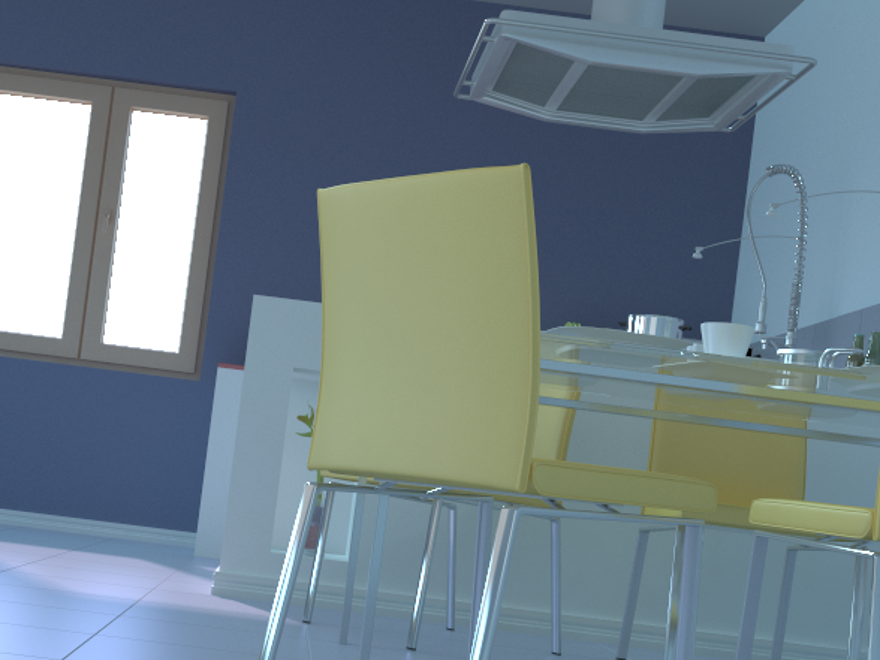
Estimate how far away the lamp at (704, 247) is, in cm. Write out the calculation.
Edges: (692, 256), (795, 235)
Physical span ≈ 40.2 cm
Span in the image = √((795 - 692)² + (256 - 235)²) = 105 px
Focal length ≈ 1330 px
Distance from the camera = focal length · physical span / span in the image = 1330 · 40.2 / 105 = 509.2 cm
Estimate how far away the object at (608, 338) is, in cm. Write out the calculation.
Edges: (540, 338), (693, 342)
Physical span ≈ 25.3 cm
Span in the image = √((693 - 540)² + (342 - 338)²) = 153 px
Distance from the camera = focal length · physical span / span in the image = 1330 · 25.3 / 153 = 219.9 cm
